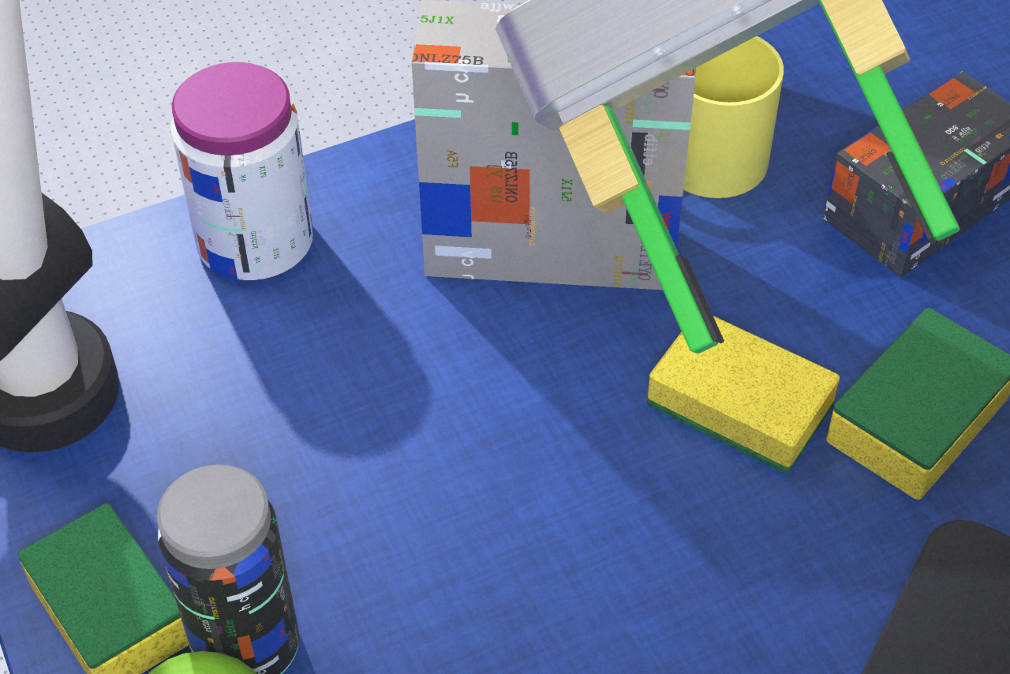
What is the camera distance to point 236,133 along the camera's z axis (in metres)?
1.032

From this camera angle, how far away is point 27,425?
101.6 cm

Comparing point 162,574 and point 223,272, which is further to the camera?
point 223,272

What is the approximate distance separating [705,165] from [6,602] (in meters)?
0.541

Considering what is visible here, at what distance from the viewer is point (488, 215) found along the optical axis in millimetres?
1081

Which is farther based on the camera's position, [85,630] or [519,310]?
[519,310]

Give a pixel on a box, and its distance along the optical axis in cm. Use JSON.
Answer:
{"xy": [524, 170], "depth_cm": 104.7}

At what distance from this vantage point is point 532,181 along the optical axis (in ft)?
3.458

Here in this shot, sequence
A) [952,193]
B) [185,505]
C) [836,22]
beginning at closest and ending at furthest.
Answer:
[836,22], [185,505], [952,193]

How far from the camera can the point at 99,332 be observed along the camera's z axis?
41.72 inches

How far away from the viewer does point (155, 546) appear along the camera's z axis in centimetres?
99.7

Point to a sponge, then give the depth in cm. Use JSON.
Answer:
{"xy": [745, 395], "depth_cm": 102.8}

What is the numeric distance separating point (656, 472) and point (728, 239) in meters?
0.204

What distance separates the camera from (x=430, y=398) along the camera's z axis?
1067 mm

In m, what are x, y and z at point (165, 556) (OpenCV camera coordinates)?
(-0.173, 0.112, 0.849)

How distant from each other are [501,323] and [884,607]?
309mm

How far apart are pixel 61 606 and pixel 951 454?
20.85 inches

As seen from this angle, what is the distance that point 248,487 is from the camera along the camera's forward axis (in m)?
0.853

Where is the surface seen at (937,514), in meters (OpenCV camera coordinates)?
(0.261, 0.107, 1.009)
